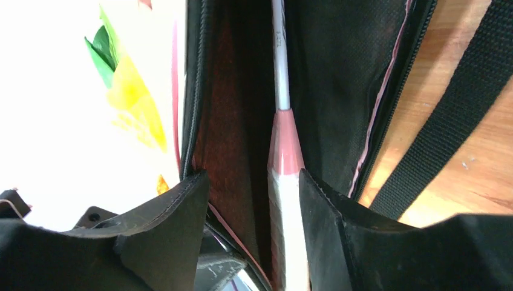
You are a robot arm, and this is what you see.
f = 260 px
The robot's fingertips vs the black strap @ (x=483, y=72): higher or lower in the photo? In the photo, the robot's fingertips appear lower than the black strap @ (x=483, y=72).
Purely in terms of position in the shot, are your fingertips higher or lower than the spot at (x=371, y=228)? The fingertips are higher in the shot.
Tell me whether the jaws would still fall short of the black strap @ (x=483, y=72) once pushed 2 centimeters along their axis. No
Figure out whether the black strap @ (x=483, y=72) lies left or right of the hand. For the black strap @ (x=483, y=72), it's right.
